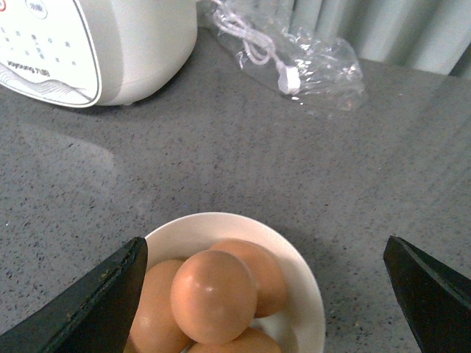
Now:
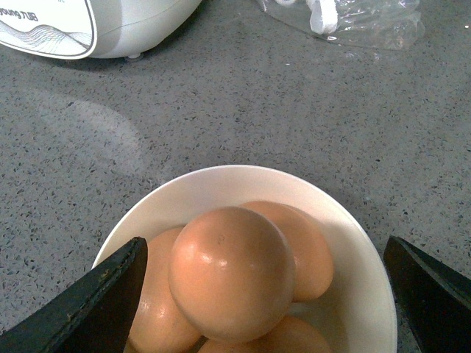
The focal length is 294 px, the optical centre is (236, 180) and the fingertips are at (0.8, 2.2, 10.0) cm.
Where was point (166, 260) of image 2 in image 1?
[164, 286]
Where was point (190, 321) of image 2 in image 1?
[183, 329]
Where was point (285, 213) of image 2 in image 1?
[251, 250]
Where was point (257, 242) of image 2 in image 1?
[232, 275]
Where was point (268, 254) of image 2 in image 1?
[239, 283]
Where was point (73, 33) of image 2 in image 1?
[80, 88]
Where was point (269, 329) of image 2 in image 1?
[237, 335]
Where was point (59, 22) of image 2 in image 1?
[69, 79]
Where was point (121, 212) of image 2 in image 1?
[118, 244]
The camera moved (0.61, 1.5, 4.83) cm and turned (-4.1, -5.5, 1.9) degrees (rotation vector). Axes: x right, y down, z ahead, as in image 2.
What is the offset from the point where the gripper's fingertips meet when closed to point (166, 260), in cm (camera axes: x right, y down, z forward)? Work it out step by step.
In image 1: (164, 286)
Lens distortion: small
Without the rotation = (164, 286) rotated by (4.1, 5.5, -1.9) degrees = (198, 263)
Shift in x = 198 − 166 = 32 px
Pixels from centre = 198 − 236 = -38 px
Depth = (focal length × move right − pixels from centre × move ahead) / shift = (294 × 0.61 − (-38) × 4.83) / 32 = (179.34 − (-183.54)) / 32 = 362.88 / 32 = 11.3 cm
Right of the camera = (x − centre x) × depth / focal length = (166 − 236) × 11.3 / 294 = -2.7 cm
Down from the camera = (y − centre y) × depth / focal length = (260 − 180) × 11.3 / 294 = 3.1 cm
Offset = (right, down, depth) − fingertips = (-2.7, 3.1, 11.3) − (0.8, 2.2, 10.0) = (-3.5, 0.9, 1.3) cm
Between the fingers? maybe
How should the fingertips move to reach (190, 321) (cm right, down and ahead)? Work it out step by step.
In image 1: (183, 329)
Lens distortion: small
Without the rotation = (183, 329) rotated by (4.1, 5.5, -1.9) degrees = (217, 303)
Shift in x = 217 − 190 = 27 px
Pixels from centre = 217 − 236 = -19 px
Depth = (focal length × move right − pixels from centre × move ahead) / shift = (294 × 0.61 − (-19) × 4.83) / 27 = (179.34 − (-91.77)) / 27 = 271.11 / 27 = 10.0 cm
Right of the camera = (x − centre x) × depth / focal length = (190 − 236) × 10.0 / 294 = -1.6 cm
Down from the camera = (y − centre y) × depth / focal length = (321 − 180) × 10.0 / 294 = 4.8 cm
Offset = (right, down, depth) − fingertips = (-1.6, 4.8, 10.0) − (0.8, 2.2, 10.0) = (-2.4, 2.6, 0.0) cm
Between the fingers? no
